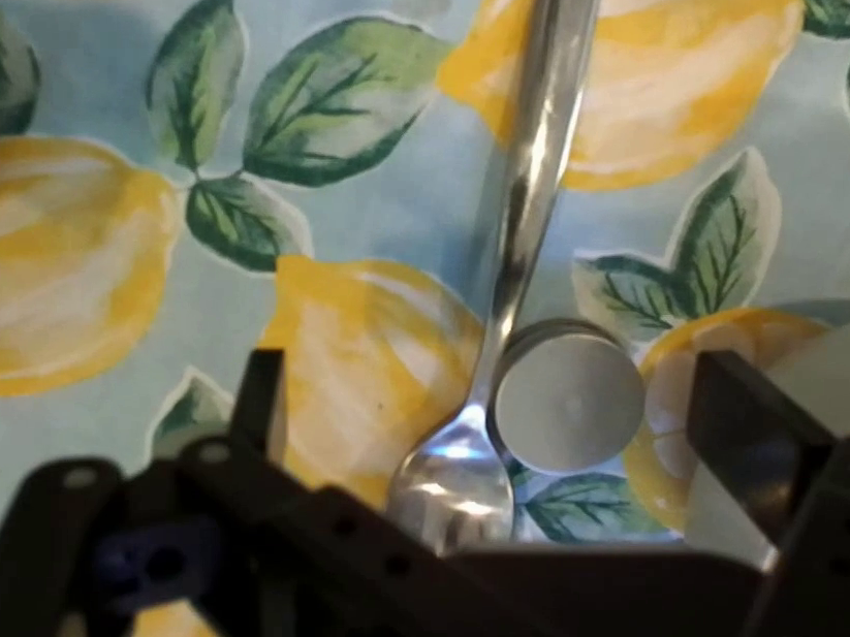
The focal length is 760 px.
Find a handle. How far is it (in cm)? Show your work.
Pixel: (542, 69)
Edges: (508, 156), (565, 168)
Size in pixels = √((565 − 508)² + (168 − 156)²) = 58 px
Real size ≈ 1.5 cm
Depth = focal length × real size / size in pixels = 760 × 1.5 / 58 = 19.7 cm
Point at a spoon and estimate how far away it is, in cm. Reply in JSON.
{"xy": [451, 487], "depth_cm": 21.3}
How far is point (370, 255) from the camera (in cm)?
20.3
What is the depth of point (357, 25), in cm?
18.8
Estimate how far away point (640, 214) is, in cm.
20.6
